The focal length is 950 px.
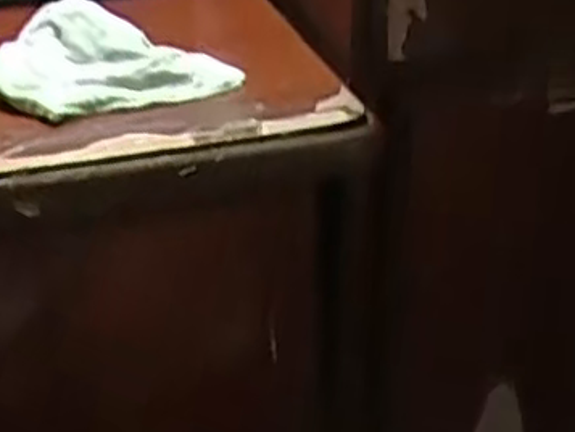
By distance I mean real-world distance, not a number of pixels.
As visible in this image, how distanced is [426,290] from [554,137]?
0.182 meters

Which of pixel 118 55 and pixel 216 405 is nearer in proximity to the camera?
pixel 118 55

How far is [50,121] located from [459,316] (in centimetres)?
40.8

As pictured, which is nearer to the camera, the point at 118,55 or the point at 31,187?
the point at 31,187

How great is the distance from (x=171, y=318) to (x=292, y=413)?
118 millimetres

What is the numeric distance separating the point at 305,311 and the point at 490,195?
187 millimetres

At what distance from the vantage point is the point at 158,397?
69.5cm

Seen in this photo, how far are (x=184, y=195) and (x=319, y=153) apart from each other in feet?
0.253

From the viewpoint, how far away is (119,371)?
68.7cm

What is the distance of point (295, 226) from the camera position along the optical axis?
560 mm

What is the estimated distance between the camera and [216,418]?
701mm

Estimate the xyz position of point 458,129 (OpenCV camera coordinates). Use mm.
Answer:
(118, -60, 657)

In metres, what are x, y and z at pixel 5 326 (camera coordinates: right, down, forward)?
(-0.197, 0.077, 0.672)

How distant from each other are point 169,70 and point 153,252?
0.384 feet

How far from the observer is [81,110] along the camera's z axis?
1.779ft

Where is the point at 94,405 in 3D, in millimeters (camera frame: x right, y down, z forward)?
(-142, 139, 703)

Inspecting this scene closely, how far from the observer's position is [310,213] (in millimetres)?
553

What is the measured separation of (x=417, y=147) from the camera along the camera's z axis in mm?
670

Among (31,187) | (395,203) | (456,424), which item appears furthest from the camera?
(456,424)

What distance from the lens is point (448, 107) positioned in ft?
2.094

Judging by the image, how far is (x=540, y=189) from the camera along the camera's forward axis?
0.706 m

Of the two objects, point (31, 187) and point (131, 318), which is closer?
point (31, 187)

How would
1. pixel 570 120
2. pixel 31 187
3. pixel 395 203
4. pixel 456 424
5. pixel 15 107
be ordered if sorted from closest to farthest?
pixel 31 187, pixel 15 107, pixel 570 120, pixel 395 203, pixel 456 424
